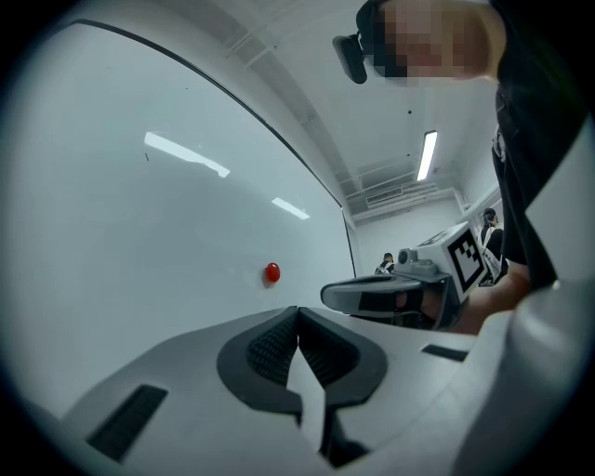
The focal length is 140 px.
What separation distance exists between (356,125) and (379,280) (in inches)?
108.10

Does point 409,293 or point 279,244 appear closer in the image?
point 409,293

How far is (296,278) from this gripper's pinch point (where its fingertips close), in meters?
0.17

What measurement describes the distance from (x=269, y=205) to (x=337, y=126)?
253.1cm

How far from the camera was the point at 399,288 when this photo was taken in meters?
0.12

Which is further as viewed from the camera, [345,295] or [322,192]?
[322,192]

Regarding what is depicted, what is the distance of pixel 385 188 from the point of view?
3.35 meters

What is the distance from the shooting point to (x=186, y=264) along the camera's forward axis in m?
0.12

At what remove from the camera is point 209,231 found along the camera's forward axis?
151mm

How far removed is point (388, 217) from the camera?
3782 millimetres

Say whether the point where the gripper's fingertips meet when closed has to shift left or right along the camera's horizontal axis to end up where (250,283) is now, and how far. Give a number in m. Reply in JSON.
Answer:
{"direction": "left", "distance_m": 0.072}

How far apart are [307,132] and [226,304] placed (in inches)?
109.03

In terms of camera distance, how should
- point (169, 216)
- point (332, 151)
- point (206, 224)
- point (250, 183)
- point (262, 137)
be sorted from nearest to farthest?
point (169, 216), point (206, 224), point (250, 183), point (262, 137), point (332, 151)

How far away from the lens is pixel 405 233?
11.081 ft

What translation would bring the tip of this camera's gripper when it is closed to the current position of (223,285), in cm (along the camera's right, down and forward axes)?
(-9.5, 0.3, 3.9)

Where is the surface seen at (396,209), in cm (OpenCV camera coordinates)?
(285.7, -81.9, 352.1)

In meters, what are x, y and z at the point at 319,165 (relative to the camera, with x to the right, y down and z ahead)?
(0.375, -1.255, 2.233)

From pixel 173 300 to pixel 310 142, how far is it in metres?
2.68

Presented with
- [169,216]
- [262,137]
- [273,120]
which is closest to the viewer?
[169,216]

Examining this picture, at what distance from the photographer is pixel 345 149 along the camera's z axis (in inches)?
93.43

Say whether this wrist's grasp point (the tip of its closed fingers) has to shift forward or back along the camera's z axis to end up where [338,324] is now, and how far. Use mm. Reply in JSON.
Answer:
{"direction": "back", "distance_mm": 39}

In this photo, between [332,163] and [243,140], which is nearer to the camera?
[243,140]

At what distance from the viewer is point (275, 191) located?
0.941 ft

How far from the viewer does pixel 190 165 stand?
0.461ft

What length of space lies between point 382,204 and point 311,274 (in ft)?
13.36

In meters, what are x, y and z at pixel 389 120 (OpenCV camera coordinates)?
(1.571, -2.023, 1.724)

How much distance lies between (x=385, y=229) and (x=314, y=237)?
4.19m
